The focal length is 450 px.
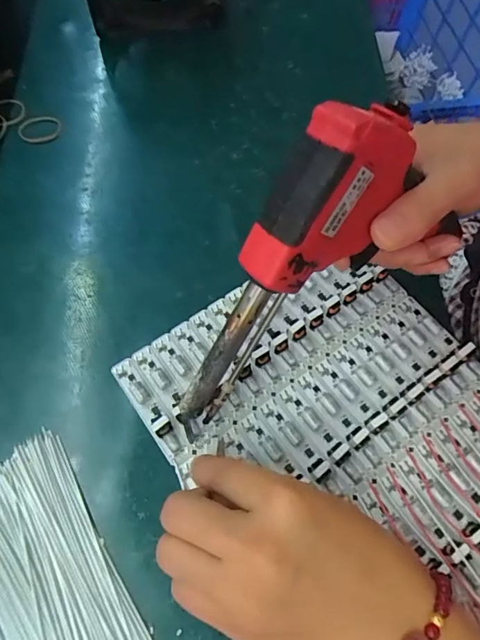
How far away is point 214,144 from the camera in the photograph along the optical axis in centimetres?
37.9

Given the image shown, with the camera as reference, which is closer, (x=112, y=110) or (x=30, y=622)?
(x=30, y=622)

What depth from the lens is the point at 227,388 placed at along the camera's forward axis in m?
0.26

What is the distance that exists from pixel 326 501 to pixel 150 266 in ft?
0.67

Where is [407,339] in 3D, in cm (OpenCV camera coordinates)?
(11.1, 1.3, 30.1)

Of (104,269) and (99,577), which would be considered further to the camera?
(104,269)

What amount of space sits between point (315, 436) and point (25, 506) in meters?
0.17

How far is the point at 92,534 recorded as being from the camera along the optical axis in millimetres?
253

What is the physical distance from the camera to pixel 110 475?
0.27m

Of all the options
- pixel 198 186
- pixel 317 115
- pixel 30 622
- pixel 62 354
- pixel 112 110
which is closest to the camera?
pixel 317 115

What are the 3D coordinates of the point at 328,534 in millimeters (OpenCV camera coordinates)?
(36, 87, 185)

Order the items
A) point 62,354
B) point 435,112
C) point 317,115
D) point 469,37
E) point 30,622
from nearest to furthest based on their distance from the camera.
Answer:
1. point 317,115
2. point 30,622
3. point 62,354
4. point 435,112
5. point 469,37

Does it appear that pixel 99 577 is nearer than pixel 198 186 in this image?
Yes

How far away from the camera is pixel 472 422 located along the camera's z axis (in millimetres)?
278

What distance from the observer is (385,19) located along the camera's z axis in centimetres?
123.9

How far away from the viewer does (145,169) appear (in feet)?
1.20

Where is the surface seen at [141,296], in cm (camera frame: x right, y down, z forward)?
(-6.8, -1.6, 31.6)

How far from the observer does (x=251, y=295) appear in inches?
8.61

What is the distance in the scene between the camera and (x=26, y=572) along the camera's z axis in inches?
9.52

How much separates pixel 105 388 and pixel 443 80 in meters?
1.21

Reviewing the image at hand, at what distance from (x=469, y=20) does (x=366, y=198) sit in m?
1.23

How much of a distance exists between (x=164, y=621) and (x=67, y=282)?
0.710 ft
